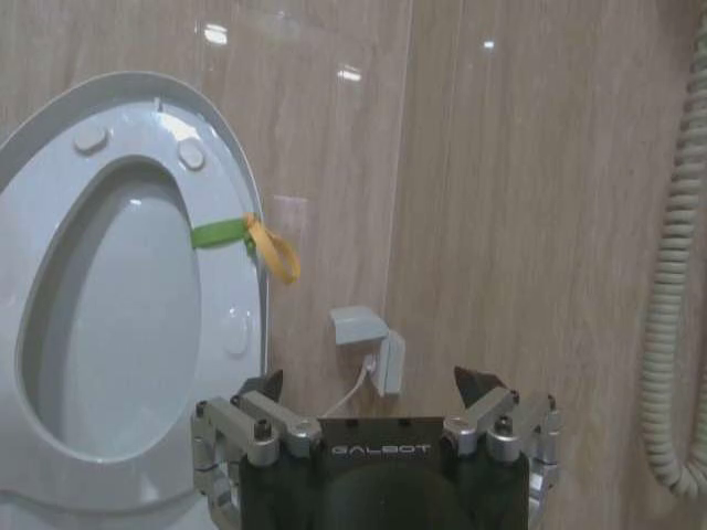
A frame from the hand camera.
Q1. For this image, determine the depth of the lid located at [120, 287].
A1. Maybe 50.6cm.

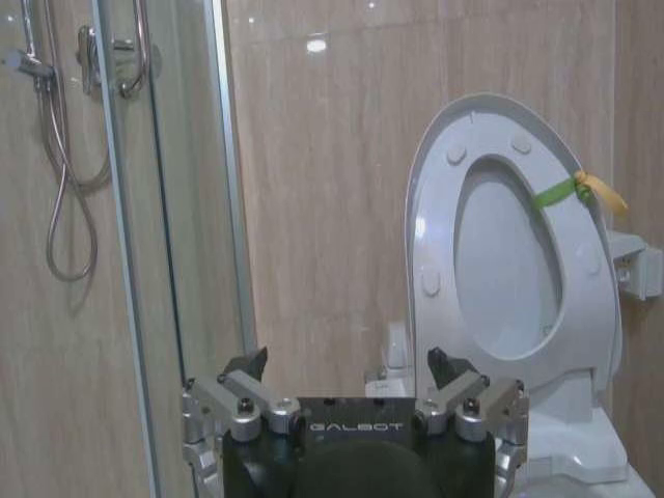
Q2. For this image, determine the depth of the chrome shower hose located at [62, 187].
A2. Maybe 97.4cm.

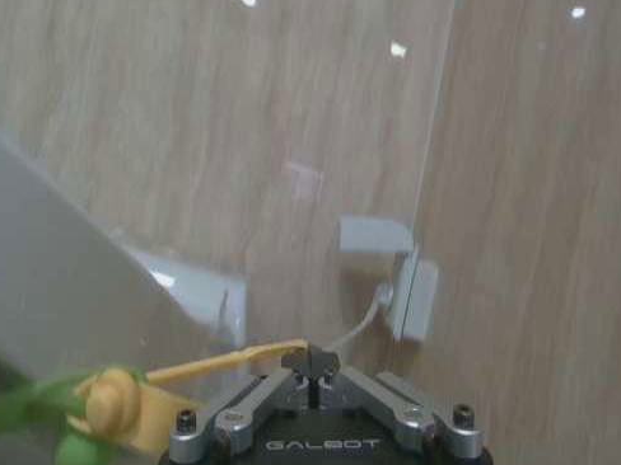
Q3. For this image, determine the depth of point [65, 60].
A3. Maybe 59.9cm.

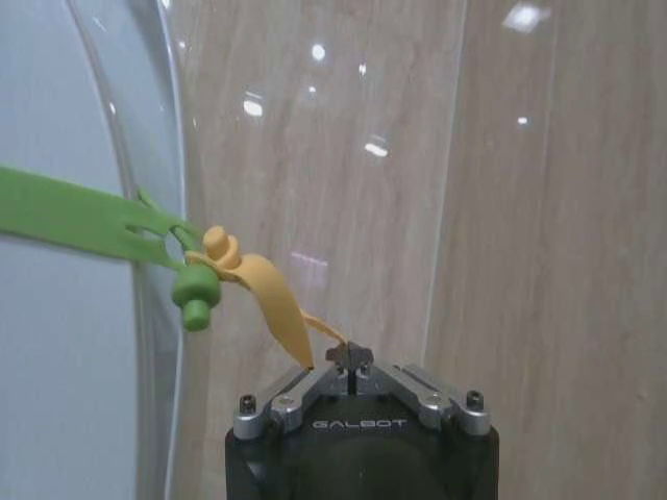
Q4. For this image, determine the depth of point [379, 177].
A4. Maybe 64.6cm.

